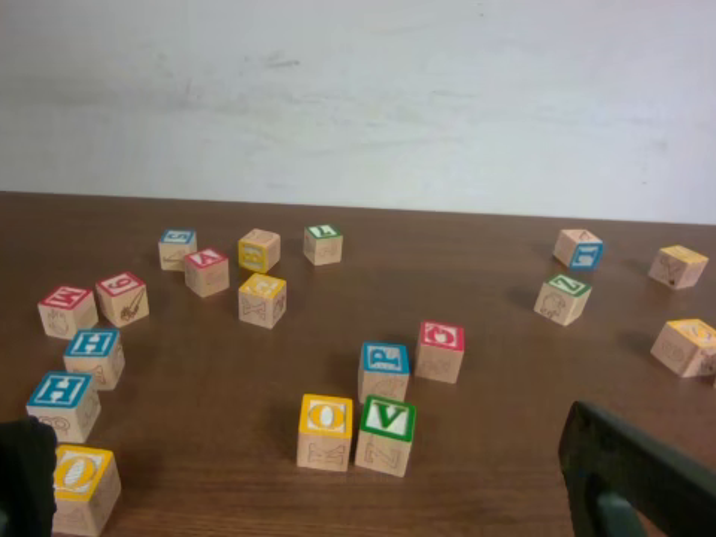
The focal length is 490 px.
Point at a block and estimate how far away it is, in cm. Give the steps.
Position in the image: (324, 452)
Endpoints: (322, 468), (328, 397)
Size in the image = sqrt((328 - 322)^2 + (468 - 397)^2) = 71 px
Actual size ≈ 4.0 cm
Distance = focal length * actual size / size in the image = 490 * 4.0 / 71 = 27.6 cm
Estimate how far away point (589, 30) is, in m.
0.510
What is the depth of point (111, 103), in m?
0.574
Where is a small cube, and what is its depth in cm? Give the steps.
Position in the image: (64, 402)
Endpoints: (38, 387), (94, 418)
Size in the image = sqrt((94 - 38)^2 + (418 - 387)^2) = 64 px
Actual size ≈ 3.8 cm
Distance = focal length * actual size / size in the image = 490 * 3.8 / 64 = 29.1 cm
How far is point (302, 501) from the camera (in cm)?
26.7
